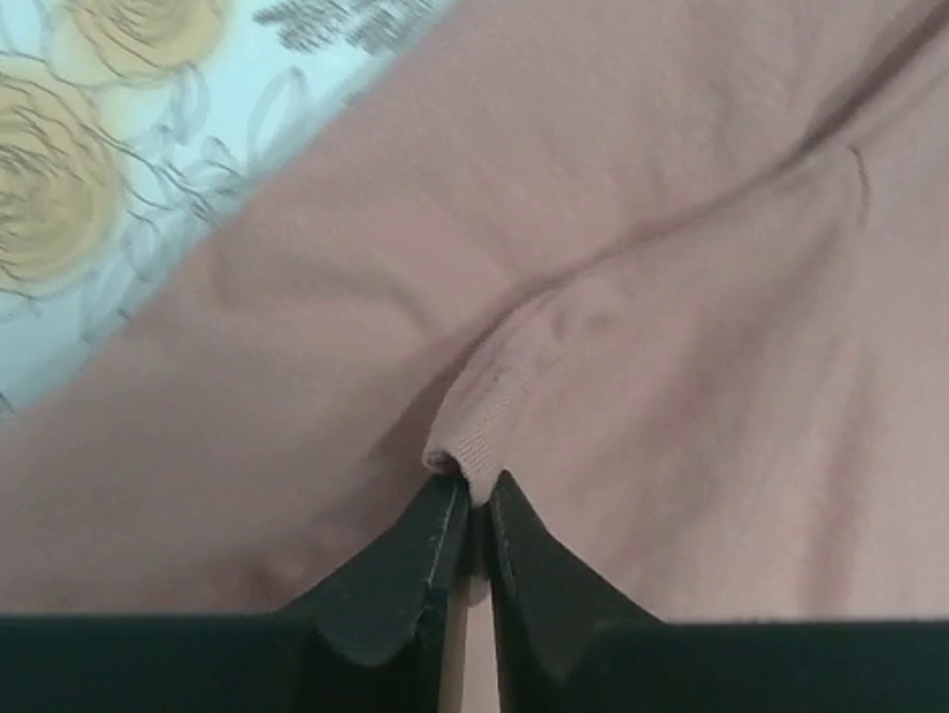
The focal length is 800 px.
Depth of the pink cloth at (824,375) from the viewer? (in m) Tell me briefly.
Approximately 0.191 m.
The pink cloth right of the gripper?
yes
